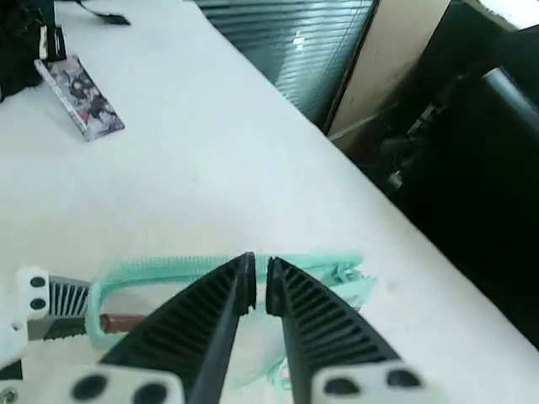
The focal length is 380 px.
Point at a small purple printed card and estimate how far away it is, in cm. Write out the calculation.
Pixel: (81, 96)
Edge pixels: (57, 62), (106, 134)
Size in pixels = sqrt((106 - 57)^2 + (134 - 62)^2) = 87 px
Actual size ≈ 9.2 cm
Depth = focal length * actual size / size in pixels = 380 * 9.2 / 87 = 40.2 cm
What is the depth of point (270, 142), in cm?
51.7
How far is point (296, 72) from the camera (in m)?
1.129
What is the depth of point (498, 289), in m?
0.538
